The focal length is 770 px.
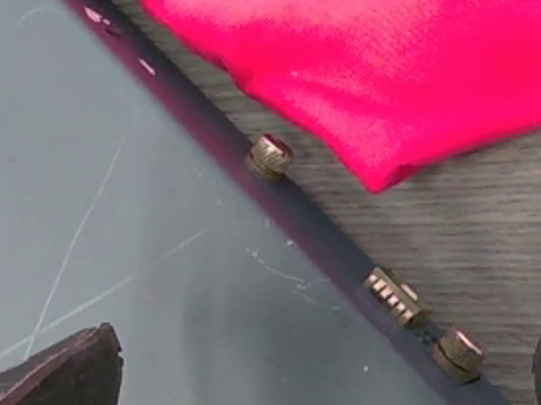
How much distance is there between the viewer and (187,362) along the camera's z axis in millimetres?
175

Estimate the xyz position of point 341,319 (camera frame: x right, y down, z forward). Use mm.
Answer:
(15, 24, 158)

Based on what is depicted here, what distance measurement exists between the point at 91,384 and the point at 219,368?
0.136 ft

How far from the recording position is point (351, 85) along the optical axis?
0.191m

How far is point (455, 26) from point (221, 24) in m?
0.061

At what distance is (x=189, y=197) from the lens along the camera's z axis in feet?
0.594

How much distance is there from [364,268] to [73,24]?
3.85 inches

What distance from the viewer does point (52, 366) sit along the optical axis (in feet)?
0.393

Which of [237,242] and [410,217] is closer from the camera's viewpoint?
[237,242]

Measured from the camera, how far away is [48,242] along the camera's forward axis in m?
0.202

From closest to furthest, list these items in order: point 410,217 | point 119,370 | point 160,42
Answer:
point 119,370 < point 410,217 < point 160,42

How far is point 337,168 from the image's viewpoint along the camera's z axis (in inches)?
8.15

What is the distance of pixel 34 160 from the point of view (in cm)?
20.8

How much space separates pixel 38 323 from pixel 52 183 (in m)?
0.036

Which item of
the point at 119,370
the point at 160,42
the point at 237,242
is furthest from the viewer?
the point at 160,42

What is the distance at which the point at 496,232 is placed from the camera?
0.184m

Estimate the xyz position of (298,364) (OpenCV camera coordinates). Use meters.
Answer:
(0.006, 0.034, 0.161)

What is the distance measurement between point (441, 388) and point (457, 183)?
59 mm

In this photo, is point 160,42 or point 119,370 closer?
point 119,370

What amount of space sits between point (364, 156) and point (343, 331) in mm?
44

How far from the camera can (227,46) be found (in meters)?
0.206

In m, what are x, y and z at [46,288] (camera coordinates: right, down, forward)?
(-0.057, 0.022, 0.200)

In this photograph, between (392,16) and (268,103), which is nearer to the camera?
(392,16)
